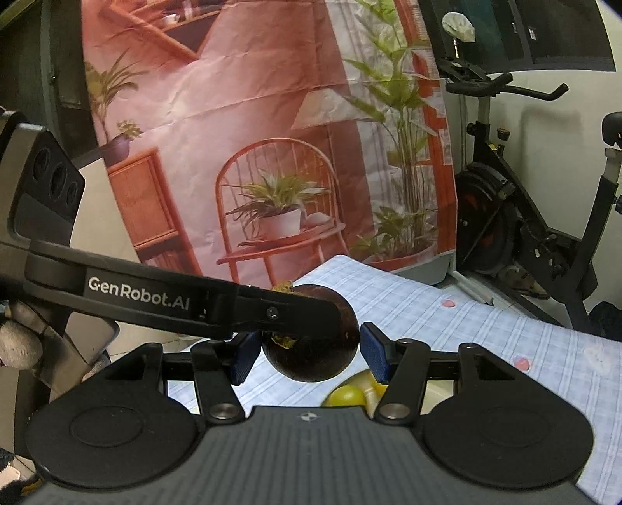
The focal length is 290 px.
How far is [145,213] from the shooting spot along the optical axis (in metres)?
0.840

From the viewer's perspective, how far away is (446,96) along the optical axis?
3.557 ft

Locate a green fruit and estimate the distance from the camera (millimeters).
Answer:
(343, 395), 288 millimeters

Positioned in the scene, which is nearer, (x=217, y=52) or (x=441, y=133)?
(x=217, y=52)

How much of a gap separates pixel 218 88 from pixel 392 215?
745 millimetres

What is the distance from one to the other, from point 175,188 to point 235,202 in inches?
7.85

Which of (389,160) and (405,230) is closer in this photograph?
(389,160)

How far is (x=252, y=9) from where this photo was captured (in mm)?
677

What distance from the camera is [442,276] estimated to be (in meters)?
1.270

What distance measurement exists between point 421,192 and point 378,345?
1.049 metres

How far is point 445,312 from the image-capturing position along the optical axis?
0.432 meters

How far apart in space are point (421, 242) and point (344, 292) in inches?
27.15

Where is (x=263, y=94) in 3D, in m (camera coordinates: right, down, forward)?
(-0.131, -0.494, 0.794)

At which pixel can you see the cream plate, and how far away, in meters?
[441, 391], 0.288 meters

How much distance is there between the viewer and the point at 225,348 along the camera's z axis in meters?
0.097

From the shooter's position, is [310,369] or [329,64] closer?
[310,369]

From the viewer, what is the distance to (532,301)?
3.528ft

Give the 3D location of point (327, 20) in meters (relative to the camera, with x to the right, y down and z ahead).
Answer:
(0.072, -0.780, 0.734)

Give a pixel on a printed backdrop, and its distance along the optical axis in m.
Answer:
[272, 155], 0.875 m

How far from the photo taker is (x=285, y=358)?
129 mm
